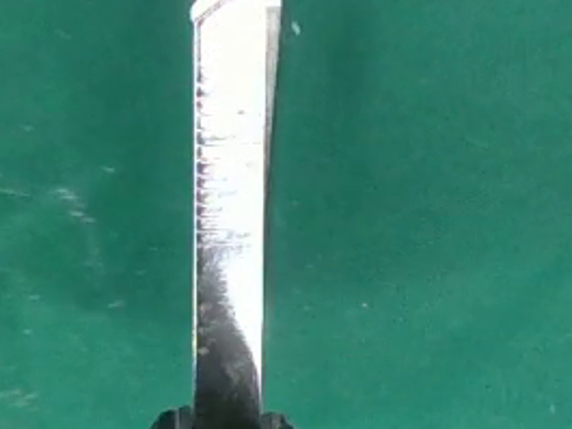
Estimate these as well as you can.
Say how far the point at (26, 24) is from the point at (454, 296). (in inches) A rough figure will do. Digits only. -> 4
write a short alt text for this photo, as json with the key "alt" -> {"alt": "a long shiny metal strip reaching up from the bottom edge over a green surface"}
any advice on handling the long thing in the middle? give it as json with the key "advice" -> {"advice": "keep a steady grip and don't run fingers along its edges, in case they're sharp"}
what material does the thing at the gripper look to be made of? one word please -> metal
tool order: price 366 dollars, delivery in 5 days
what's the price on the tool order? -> the price is 366 dollars.
